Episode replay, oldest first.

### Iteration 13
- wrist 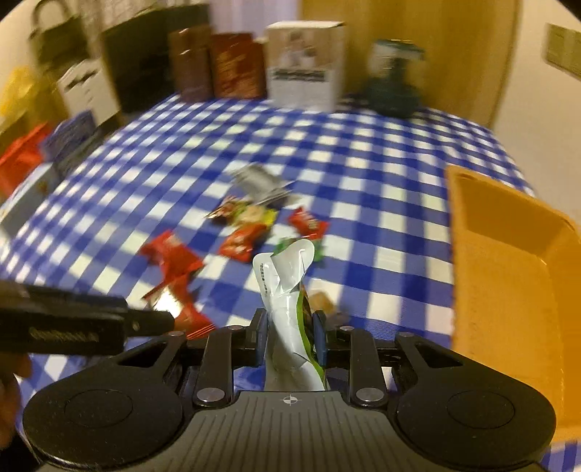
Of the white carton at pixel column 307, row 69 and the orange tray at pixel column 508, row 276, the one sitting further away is the white carton.
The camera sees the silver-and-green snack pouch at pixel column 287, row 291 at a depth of 14 cm.
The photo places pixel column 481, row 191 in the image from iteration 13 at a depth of 25 cm.

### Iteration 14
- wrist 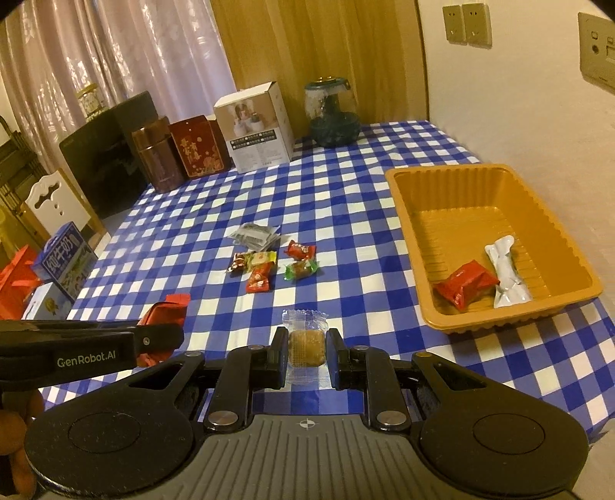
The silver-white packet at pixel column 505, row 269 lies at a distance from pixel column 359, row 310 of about 18 cm.
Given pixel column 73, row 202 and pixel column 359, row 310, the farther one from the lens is pixel column 73, row 202.

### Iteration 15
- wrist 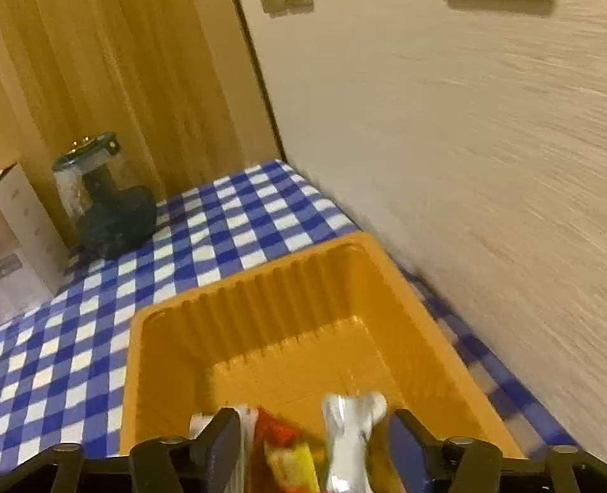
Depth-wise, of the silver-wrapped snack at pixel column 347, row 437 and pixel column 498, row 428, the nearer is pixel column 498, row 428.
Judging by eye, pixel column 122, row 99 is 69 cm from the camera.
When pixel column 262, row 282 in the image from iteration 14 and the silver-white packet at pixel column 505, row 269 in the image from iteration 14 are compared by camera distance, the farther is pixel column 262, row 282 in the image from iteration 14.
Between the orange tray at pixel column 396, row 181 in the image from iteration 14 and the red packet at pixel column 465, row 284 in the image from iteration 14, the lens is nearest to the red packet.
